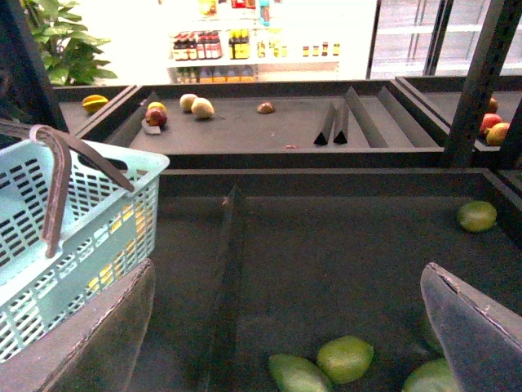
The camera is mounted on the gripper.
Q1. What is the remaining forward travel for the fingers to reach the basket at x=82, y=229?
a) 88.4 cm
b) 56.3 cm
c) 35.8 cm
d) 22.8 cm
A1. d

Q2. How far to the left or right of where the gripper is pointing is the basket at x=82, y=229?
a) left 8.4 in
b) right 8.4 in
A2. a

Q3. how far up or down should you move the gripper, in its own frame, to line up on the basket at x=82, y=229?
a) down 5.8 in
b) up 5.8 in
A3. a

